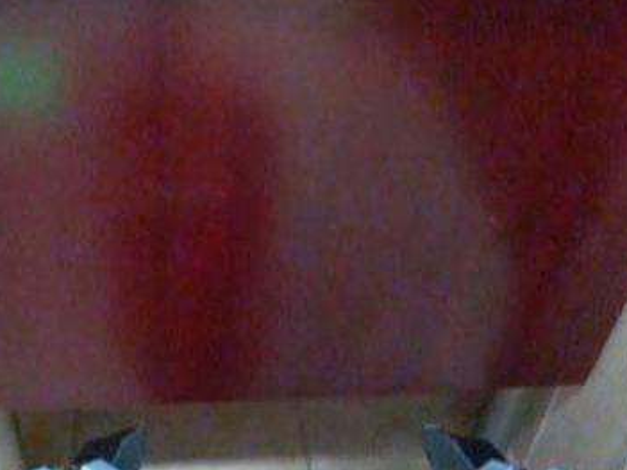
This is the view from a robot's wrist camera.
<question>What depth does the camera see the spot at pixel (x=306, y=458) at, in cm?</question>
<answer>79.2</answer>
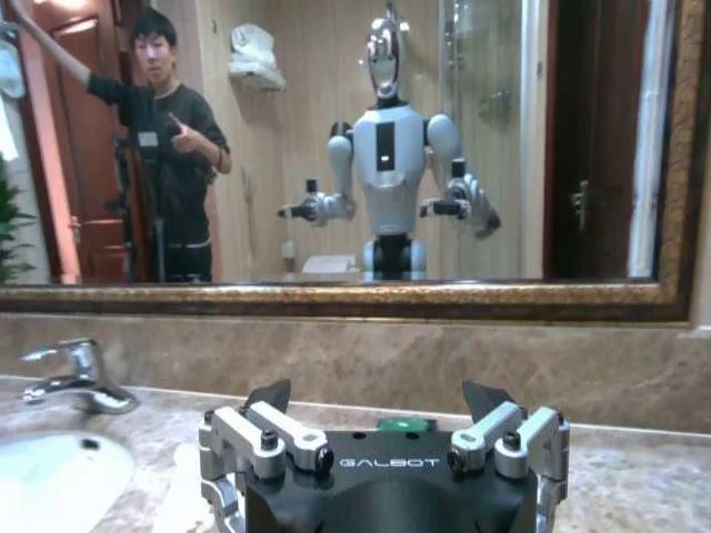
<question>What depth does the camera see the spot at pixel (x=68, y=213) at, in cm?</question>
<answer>225.0</answer>
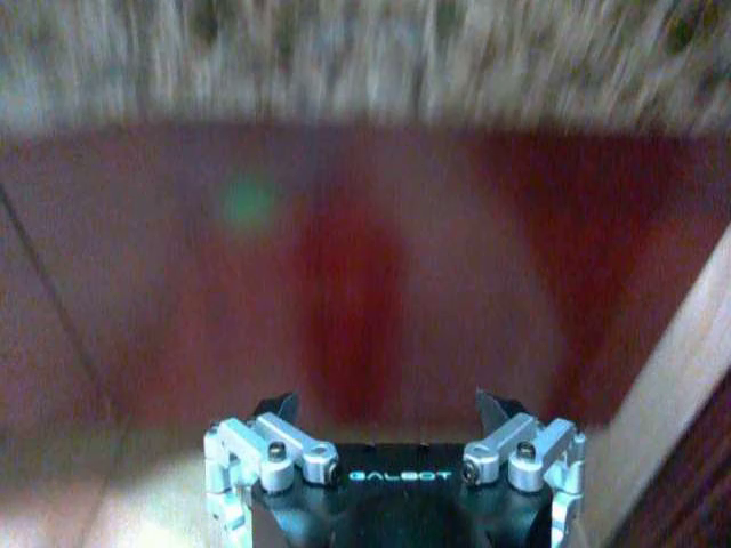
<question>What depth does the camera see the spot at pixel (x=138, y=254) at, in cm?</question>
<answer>42.0</answer>
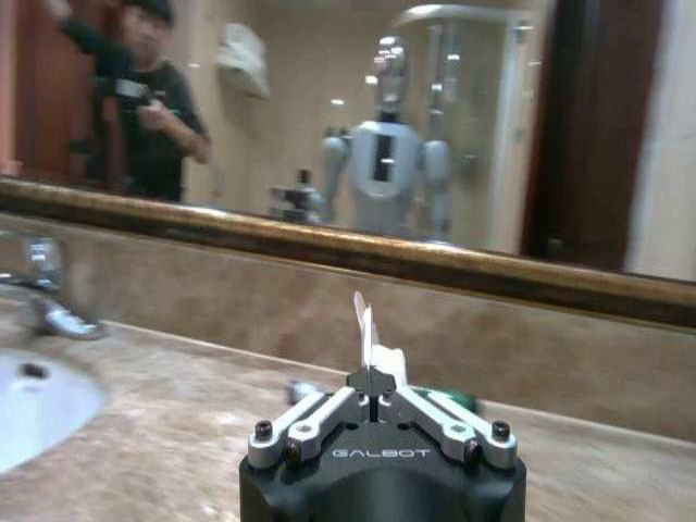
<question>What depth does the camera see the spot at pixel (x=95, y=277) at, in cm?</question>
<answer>64.4</answer>
